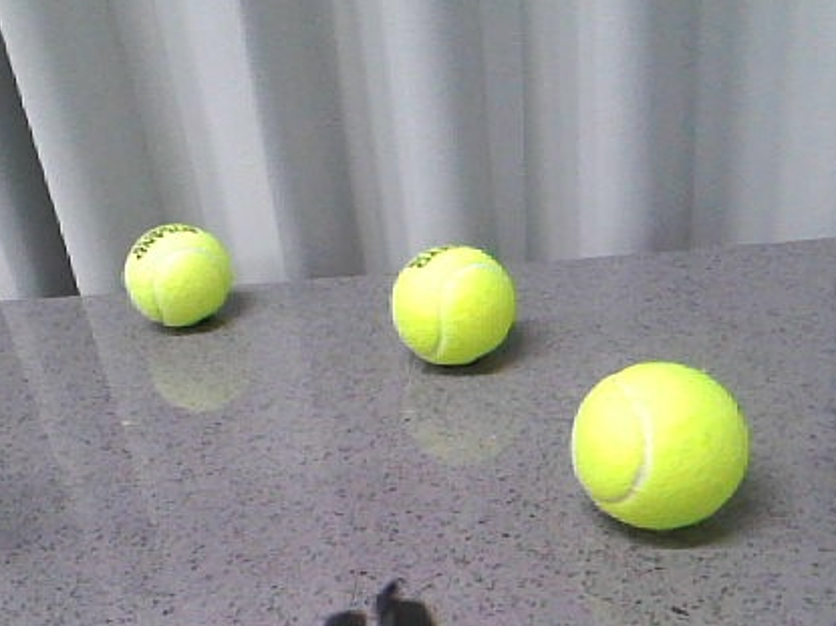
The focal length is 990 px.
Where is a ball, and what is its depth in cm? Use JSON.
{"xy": [659, 431], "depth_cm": 36.8}
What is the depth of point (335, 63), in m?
0.666
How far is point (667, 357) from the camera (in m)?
0.526
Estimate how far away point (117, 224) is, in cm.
73.2
